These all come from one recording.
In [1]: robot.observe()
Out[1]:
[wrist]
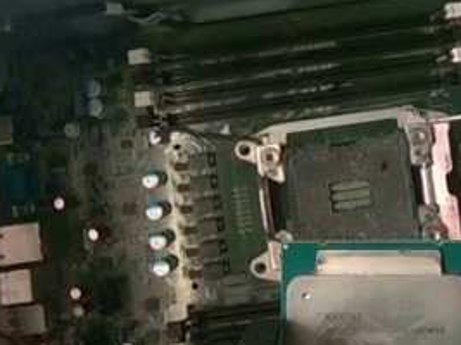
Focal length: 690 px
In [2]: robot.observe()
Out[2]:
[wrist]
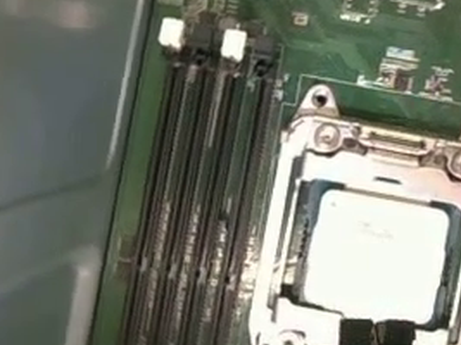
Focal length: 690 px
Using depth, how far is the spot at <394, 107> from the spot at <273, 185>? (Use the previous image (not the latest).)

around 2.7 in

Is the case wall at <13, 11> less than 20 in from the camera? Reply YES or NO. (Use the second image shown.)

YES

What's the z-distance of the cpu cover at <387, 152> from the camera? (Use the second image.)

around 8.8 in

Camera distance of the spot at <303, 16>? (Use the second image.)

around 9.0 in

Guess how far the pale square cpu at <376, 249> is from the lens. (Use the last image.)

around 8.8 in

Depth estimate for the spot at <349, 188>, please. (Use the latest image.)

around 8.9 in

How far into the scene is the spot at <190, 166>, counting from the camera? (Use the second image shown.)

around 9.3 in

